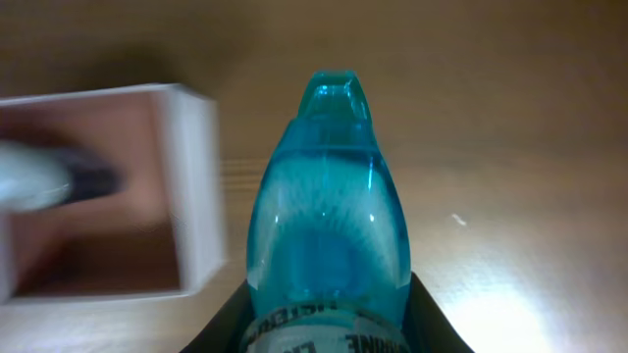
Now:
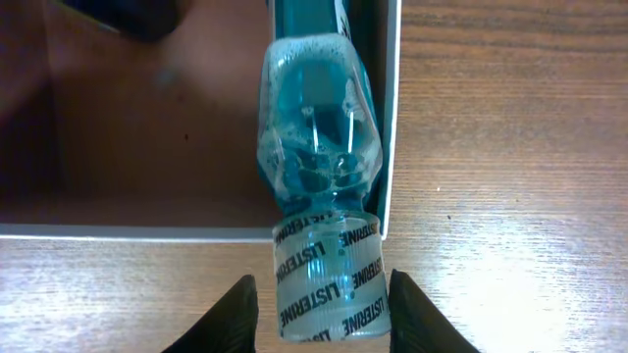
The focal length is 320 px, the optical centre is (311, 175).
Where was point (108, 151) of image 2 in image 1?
[97, 249]
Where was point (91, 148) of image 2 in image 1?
[88, 248]
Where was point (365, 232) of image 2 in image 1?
moved
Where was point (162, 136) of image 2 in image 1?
[124, 240]
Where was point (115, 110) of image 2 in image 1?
[99, 228]
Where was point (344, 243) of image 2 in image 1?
moved
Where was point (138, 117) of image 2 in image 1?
[112, 230]
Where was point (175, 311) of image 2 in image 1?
[138, 334]
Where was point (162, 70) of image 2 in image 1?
[122, 206]
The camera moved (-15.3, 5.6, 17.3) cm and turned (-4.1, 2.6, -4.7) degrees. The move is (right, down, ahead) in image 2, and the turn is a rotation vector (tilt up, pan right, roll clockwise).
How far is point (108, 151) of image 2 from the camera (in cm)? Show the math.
In image 1: (97, 249)
Lens distortion: small
Without the rotation = (97, 249) rotated by (4.1, -2.6, 4.7) degrees = (74, 209)
Shift in y = 209 - 151 = 58 px
Pixels from centre = 209 - 175 = 34 px
Depth = (focal length × move down - pixels from centre × move ahead) / shift = (320 × 5.6 - 34 × 17.3) / 58 = (1792 - 588.2) / 58 = 1203.8 / 58 = 20.8 cm
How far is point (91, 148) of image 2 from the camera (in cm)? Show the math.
In image 1: (88, 248)
Lens distortion: small
Without the rotation = (88, 248) rotated by (4.1, -2.6, 4.7) degrees = (64, 207)
Shift in y = 207 - 148 = 59 px
Pixels from centre = 207 - 175 = 32 px
Depth = (focal length × move down - pixels from centre × move ahead) / shift = (320 × 5.6 - 32 × 17.3) / 59 = (1792 - 553.6) / 59 = 1238.4 / 59 = 21.0 cm
